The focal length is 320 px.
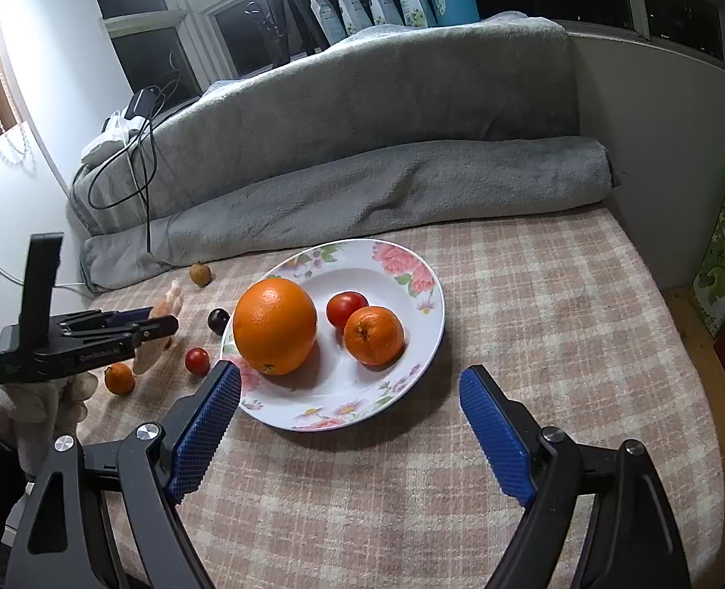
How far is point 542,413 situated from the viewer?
169 mm

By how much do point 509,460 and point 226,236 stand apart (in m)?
0.383

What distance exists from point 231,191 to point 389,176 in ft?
0.715

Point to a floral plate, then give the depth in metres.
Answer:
(437,311), 0.213 metres

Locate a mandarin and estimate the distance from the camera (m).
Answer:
(374, 335), 0.206 m

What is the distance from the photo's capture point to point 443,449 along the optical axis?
175mm

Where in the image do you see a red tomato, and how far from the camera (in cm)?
(346,307), 24.1 cm

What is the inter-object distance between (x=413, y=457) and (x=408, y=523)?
4.2 cm

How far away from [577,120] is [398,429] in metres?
0.358

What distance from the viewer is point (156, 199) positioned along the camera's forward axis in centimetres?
40.9

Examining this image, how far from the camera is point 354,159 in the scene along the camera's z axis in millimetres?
330

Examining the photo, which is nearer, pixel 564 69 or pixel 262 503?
pixel 262 503

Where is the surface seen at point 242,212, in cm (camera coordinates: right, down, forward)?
(-14.6, -10.0, 36.5)

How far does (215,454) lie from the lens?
0.205m

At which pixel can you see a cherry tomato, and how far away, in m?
[197,359], 0.264 m

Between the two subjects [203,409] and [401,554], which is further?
[401,554]

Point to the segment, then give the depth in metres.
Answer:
(170,298), 0.274 metres

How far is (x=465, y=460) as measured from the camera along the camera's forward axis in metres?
0.165

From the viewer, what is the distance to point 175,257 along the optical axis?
411 mm

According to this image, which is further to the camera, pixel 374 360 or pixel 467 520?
pixel 374 360

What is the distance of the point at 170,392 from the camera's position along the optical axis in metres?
0.263

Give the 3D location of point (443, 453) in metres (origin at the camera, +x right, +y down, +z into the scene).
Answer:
(0.049, 0.095, 0.173)
